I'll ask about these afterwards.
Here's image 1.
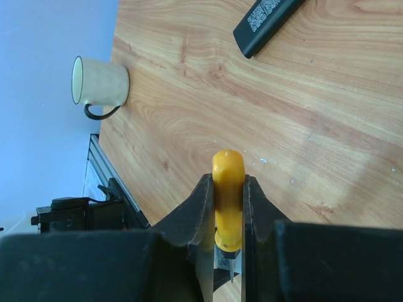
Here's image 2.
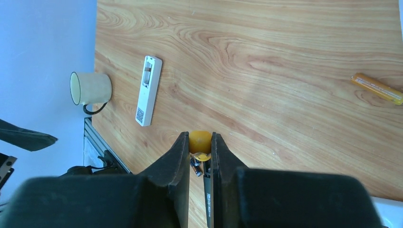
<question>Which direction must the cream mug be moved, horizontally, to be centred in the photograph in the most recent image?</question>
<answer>Right.</answer>
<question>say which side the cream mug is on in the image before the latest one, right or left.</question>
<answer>Left.</answer>
